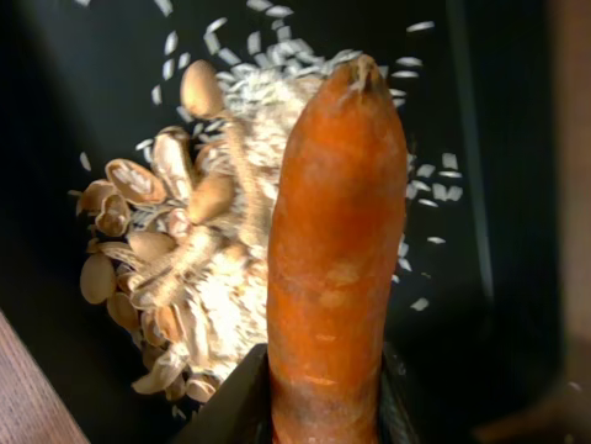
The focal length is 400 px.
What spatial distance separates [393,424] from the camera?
72 millimetres

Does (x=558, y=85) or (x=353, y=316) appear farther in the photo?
(x=558, y=85)

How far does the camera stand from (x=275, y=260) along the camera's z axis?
0.239 feet

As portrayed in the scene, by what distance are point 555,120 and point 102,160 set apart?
190 mm

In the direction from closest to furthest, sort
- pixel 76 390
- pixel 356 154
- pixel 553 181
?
pixel 356 154, pixel 76 390, pixel 553 181

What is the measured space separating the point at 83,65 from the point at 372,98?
12.3cm

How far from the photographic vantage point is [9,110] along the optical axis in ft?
0.477

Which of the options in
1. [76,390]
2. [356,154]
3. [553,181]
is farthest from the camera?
[553,181]

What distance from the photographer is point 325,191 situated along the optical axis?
6.4 centimetres

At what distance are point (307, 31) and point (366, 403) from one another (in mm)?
127

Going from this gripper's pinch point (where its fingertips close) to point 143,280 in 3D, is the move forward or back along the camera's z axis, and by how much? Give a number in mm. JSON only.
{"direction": "forward", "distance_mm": 61}

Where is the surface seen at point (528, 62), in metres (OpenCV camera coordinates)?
(0.099, -0.068, 0.160)

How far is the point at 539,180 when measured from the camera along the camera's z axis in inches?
7.04

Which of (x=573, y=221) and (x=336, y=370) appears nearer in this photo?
(x=336, y=370)

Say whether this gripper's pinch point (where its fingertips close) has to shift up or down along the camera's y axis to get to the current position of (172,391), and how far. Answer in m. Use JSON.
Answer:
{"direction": "down", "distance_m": 0.044}

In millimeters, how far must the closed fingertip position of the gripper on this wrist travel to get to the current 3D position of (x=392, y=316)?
107

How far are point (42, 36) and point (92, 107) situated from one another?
2.6cm

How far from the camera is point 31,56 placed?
0.141 m

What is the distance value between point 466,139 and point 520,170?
0.107 feet

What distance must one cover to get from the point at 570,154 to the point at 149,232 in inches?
7.43

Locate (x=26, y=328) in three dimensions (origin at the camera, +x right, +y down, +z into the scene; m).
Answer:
(-0.089, 0.035, 0.139)

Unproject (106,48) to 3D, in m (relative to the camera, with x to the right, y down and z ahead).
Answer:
(-0.064, -0.059, 0.142)

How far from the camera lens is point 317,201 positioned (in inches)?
2.54

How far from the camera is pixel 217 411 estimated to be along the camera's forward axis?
65 millimetres

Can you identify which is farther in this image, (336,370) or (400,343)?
(400,343)

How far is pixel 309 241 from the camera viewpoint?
6.7 cm

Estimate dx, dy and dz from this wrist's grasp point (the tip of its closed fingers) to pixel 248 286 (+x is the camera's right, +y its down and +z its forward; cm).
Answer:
(-2.5, -0.9, 6.0)
